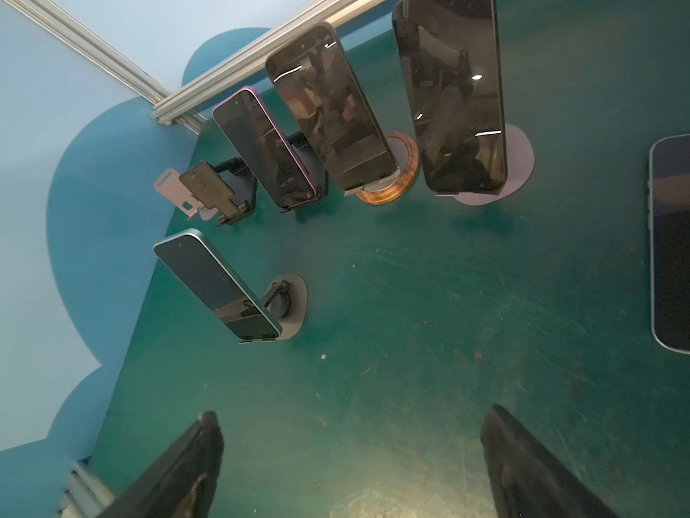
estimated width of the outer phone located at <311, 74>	0.069 meters.
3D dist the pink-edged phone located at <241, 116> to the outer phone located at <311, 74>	0.130 meters.
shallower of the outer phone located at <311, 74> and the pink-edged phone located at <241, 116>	The outer phone.
